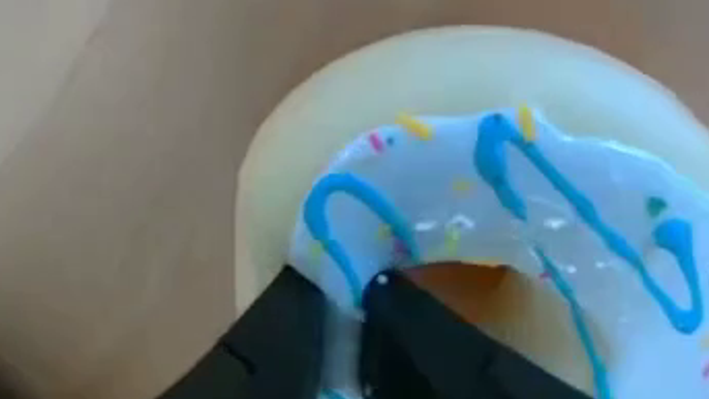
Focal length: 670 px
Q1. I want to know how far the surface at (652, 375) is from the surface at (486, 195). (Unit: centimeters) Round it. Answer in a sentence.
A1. As the crow flies, the surface at (652, 375) to the surface at (486, 195) is 4 centimeters.

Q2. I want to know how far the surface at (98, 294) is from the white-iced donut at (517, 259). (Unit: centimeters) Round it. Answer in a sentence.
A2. As the crow flies, the surface at (98, 294) to the white-iced donut at (517, 259) is 9 centimeters.

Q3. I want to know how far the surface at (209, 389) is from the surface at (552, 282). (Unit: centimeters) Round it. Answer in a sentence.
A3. As the crow flies, the surface at (209, 389) to the surface at (552, 282) is 5 centimeters.

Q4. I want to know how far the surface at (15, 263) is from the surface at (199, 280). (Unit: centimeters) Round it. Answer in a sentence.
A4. As the crow flies, the surface at (15, 263) to the surface at (199, 280) is 4 centimeters.

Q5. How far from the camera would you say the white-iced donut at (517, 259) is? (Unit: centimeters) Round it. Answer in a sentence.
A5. Along the camera's viewing axis, the white-iced donut at (517, 259) is 9 centimeters out.

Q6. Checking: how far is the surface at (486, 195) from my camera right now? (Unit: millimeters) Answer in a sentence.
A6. In camera coordinates, the surface at (486, 195) has a depth of 91 millimeters.

